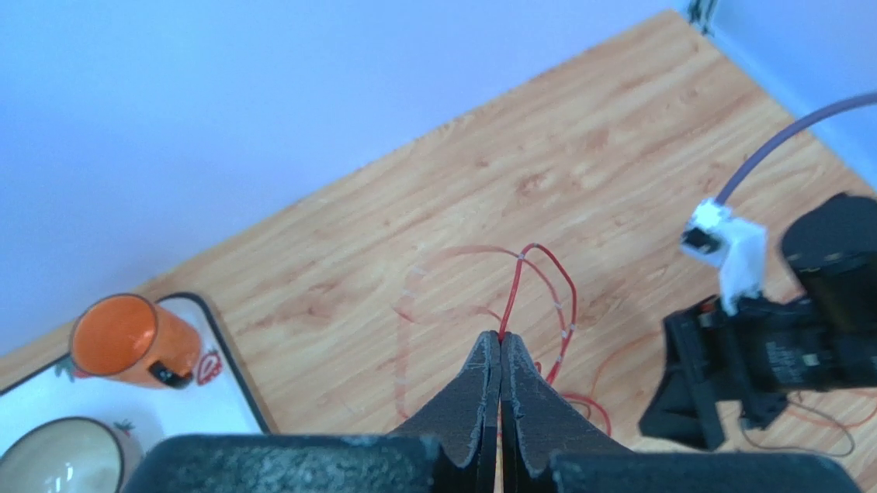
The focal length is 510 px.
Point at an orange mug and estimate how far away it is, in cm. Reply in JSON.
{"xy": [133, 342], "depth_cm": 54.9}
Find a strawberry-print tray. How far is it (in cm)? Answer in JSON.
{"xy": [212, 408], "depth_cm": 55.6}
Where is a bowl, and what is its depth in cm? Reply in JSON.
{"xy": [67, 466], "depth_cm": 50.4}
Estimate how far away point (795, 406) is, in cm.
53.5
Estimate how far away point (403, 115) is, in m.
0.644
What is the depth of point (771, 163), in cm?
65.4
